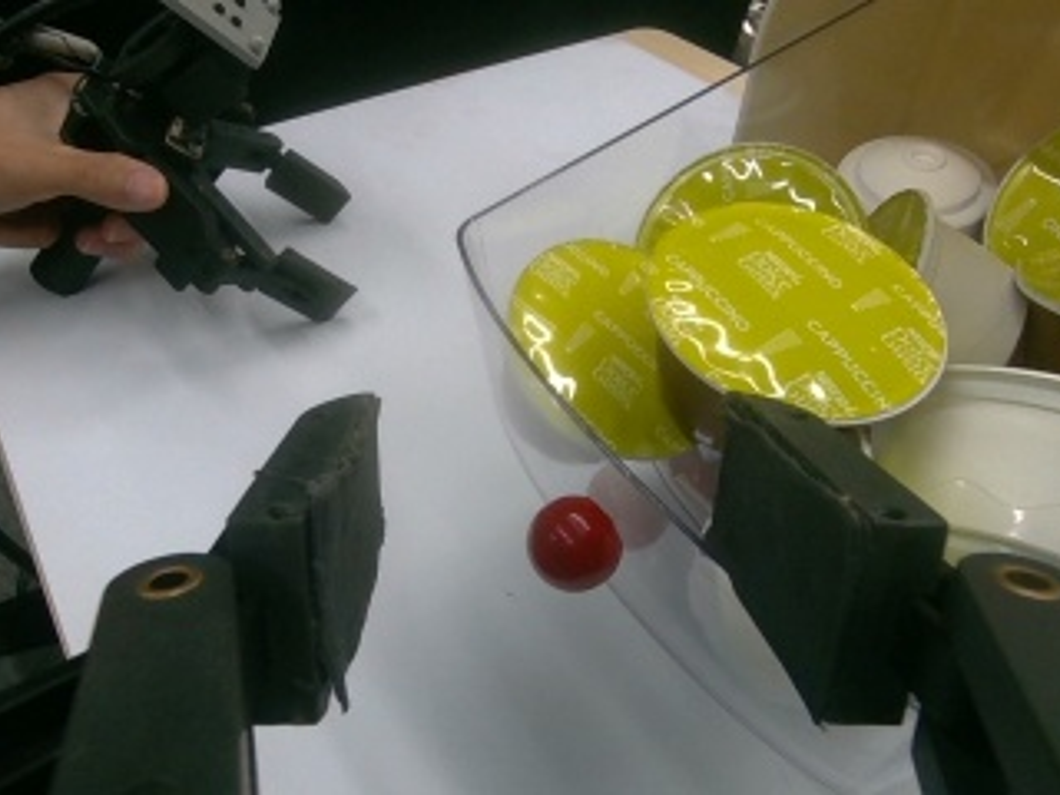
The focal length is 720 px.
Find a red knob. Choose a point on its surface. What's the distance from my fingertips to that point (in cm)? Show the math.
Where the fingertips would meet: pixel (539, 439), depth ≈ 11.2 cm
Red knob: pixel (571, 541), depth ≈ 12.6 cm
Ahead = object depth - fingertip depth = 12.6 - 11.2 = 1.4 cm
Right of the fingertips ≈ 0.7 cm
Down from the fingertips ≈ 1.9 cm
Distance = √(ahead² + right² + down²) = √(1.4² + 0.7² + 1.9²) = 2.5 cm
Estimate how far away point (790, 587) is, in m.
0.08
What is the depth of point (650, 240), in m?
0.17
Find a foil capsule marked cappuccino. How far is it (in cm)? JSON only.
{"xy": [790, 306], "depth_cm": 12.8}
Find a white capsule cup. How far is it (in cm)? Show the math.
Position in the image: (1025, 448)
Opposite edges: (995, 530), (1053, 375)
Size in the image = √((1053 - 995)² + (530 - 375)²) = 165 px
Actual size ≈ 2.8 cm
Depth = focal length · actual size / size in the image = 720 · 2.8 / 165 = 12.2 cm
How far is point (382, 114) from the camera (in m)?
0.48
